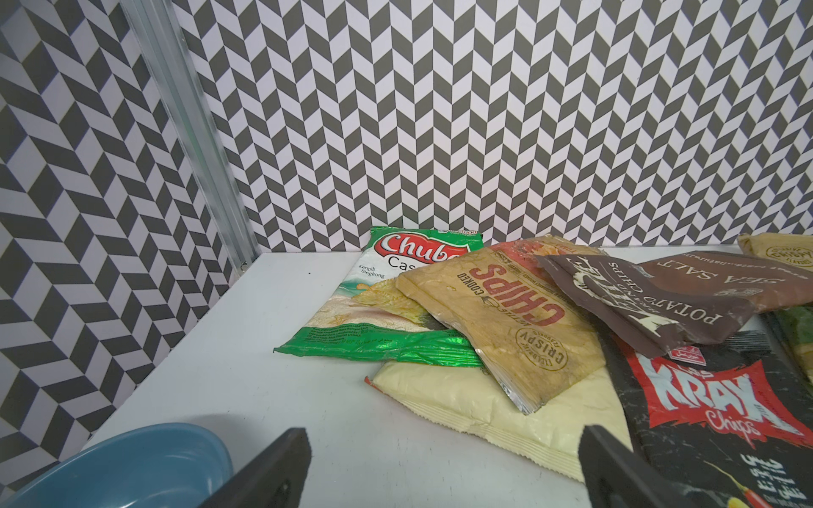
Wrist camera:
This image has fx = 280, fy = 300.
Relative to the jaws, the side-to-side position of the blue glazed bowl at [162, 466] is 192 millimetres left.
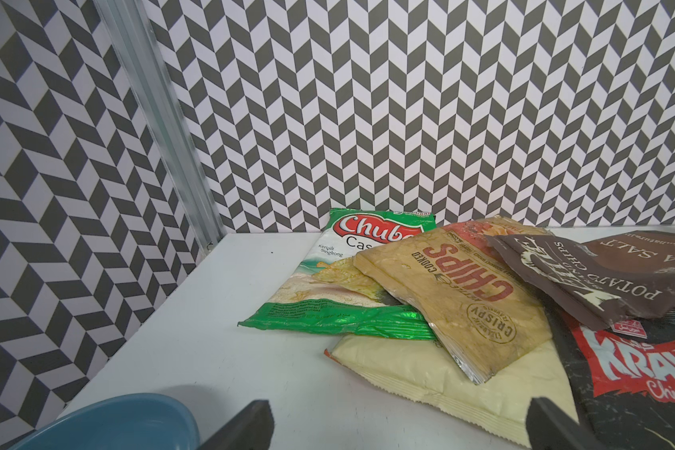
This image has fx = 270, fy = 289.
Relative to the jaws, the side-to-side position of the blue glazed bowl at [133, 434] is 191 millimetres left.
